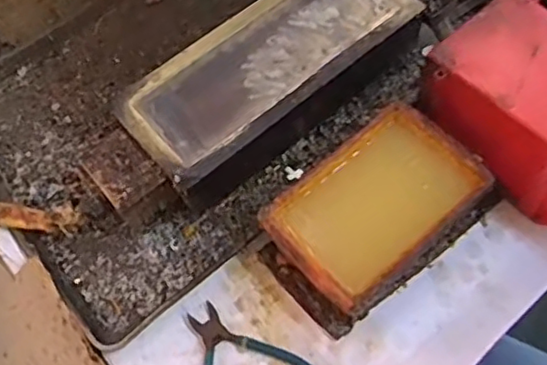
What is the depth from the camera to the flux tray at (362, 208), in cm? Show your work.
Edge pixels: (301, 273), (446, 132)
Actual span parallel to the image plane ≈ 20.2 cm
Apparent span = √((446 − 301)² + (273 − 132)²) = 202 px
Focal length ≈ 630 px
Depth = focal length × actual span / apparent span = 630 × 20.2 / 202 = 63.0 cm
